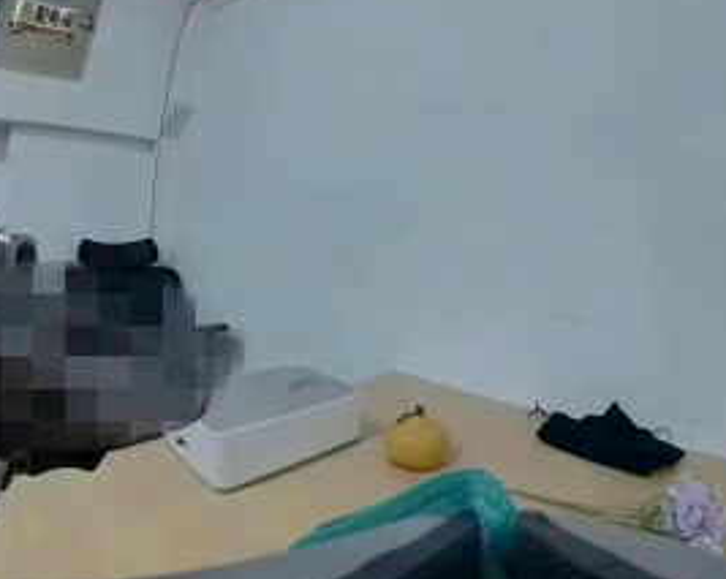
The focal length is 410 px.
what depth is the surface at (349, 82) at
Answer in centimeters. 116.0 cm
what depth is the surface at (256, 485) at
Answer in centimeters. 53.8 cm
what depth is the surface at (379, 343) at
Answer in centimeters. 110.2 cm
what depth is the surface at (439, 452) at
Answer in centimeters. 57.7 cm
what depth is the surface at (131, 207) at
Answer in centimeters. 190.0 cm
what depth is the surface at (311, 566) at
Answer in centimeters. 8.0 cm
